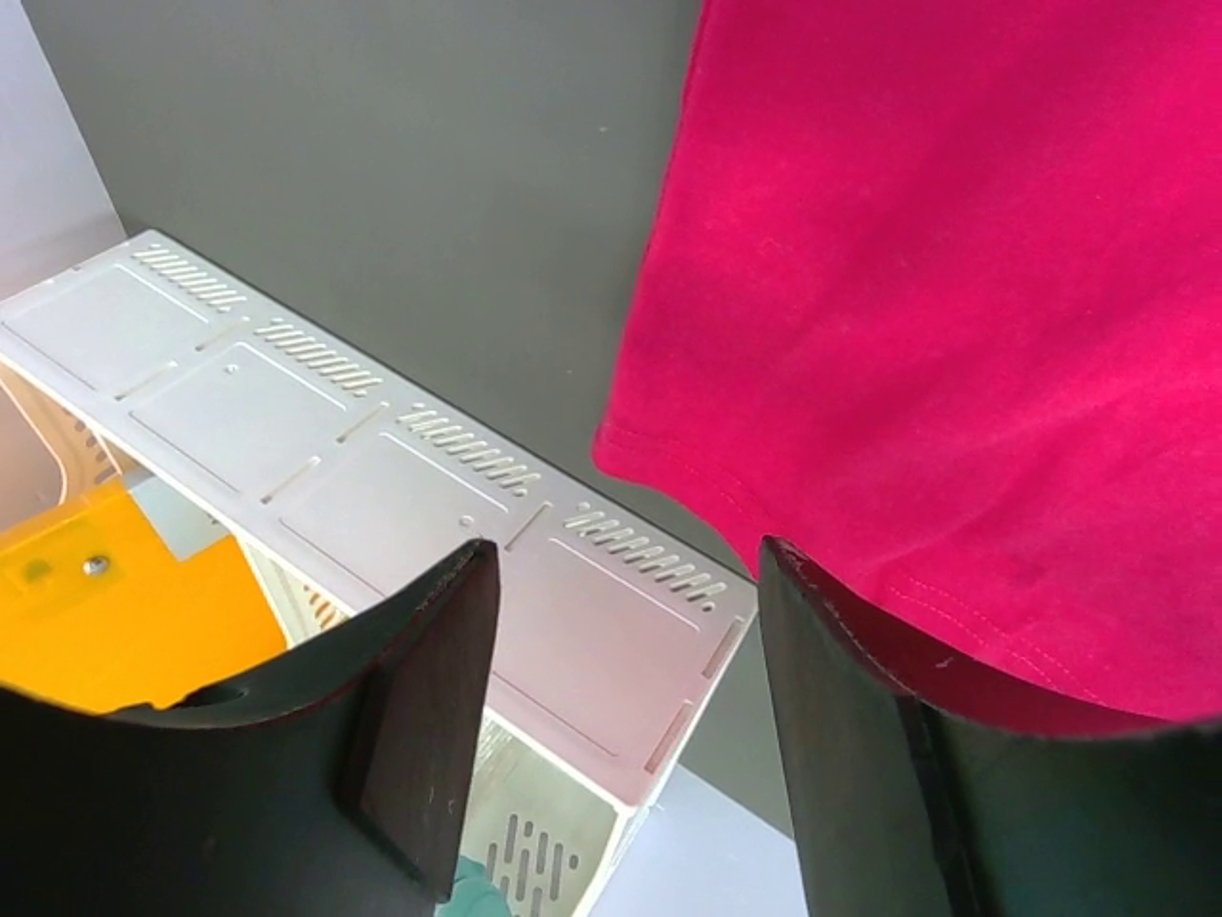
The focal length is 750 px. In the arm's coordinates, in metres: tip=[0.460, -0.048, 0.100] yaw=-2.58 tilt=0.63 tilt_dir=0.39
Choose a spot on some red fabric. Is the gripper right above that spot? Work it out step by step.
Red fabric: pixel (923, 354)
Spot straight below the gripper: (789, 375)
Gap right in the image ≈ 0.030 m
Gap up in the image ≈ 0.019 m
Image right, in the arm's axes = (cos(yaw), sin(yaw)) = (cos(-2.58), sin(-2.58)) = (-0.846, -0.533)
Image up, in the arm's axes = (-sin(yaw), cos(yaw)) = (0.533, -0.846)
Move = gap right * image right + gap up * image up = 0.030 * (-0.846, -0.533) + 0.019 * (0.533, -0.846) = (-0.015, -0.032) m
Target = tip + move = (0.460, -0.048) + (-0.015, -0.032) = (0.445, -0.080) m
Length of the move = sqrt((-0.015)^2 + (-0.032)^2) = 0.035 m
Lined up (within 0.02 m)? 0.035 >= 0.02, so no
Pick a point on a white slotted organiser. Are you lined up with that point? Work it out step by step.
White slotted organiser: pixel (346, 476)
Spot straight below the gripper: (789, 375)
Gap right in the image ≈ -0.141 m
Gap up in the image ≈ -0.073 m
Image right, in the arm's axes = (cos(yaw), sin(yaw)) = (cos(-2.58), sin(-2.58)) = (-0.846, -0.533)
Image up, in the arm's axes = (-sin(yaw), cos(yaw)) = (0.533, -0.846)
Move = gap right * image right + gap up * image up = -0.141 * (-0.846, -0.533) + (-0.073) * (0.533, -0.846) = (0.080, 0.137) m
Target = tip + move = (0.460, -0.048) + (0.080, 0.137) = (0.540, 0.089) m
Length of the move = sqrt(0.080^2 + 0.137^2) = 0.159 m
Lined up (within 0.02 m)? 0.159 >= 0.02, so no
